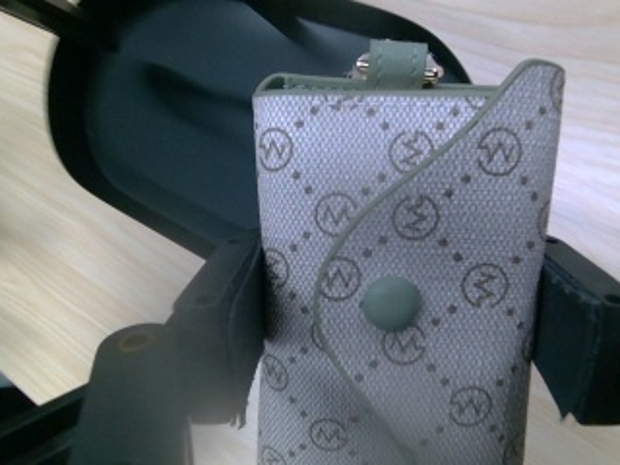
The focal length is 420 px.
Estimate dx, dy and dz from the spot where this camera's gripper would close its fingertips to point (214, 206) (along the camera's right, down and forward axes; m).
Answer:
(-0.079, -0.023, 0.160)

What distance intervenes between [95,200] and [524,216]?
0.312 metres

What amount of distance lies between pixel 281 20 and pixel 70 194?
0.665ft

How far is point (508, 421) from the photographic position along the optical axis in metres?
0.078

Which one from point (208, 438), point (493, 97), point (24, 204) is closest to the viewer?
point (493, 97)

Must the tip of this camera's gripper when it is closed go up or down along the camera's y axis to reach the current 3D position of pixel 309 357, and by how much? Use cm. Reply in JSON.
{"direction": "down", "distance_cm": 1.8}

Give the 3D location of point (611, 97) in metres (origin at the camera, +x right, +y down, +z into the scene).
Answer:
(0.138, -0.062, 0.179)

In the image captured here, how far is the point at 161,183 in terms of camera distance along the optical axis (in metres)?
0.290

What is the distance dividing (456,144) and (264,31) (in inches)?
8.74

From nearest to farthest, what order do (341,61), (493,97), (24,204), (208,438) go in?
1. (493,97)
2. (341,61)
3. (208,438)
4. (24,204)

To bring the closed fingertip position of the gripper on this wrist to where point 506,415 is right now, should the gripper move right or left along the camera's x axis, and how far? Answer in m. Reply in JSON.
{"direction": "right", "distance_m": 0.018}

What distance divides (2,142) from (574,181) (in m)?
0.415

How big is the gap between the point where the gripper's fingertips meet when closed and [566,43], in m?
0.159

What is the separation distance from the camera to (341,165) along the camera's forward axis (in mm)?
75

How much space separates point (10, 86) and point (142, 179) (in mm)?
164

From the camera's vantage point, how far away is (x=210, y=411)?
2.84 inches

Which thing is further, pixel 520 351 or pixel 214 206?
pixel 214 206

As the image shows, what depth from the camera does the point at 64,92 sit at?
30.8cm

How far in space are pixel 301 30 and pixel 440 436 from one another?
23.1cm

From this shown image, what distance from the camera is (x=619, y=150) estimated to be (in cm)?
17.7

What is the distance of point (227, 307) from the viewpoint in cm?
7.0

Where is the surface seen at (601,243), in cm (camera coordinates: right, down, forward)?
(13.3, 0.5, 18.0)

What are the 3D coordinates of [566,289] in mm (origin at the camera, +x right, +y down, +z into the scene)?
(45, 10, 70)

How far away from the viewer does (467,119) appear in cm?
6.9

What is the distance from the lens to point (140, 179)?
298 millimetres

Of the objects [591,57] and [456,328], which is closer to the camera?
[456,328]

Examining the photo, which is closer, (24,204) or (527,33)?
(527,33)
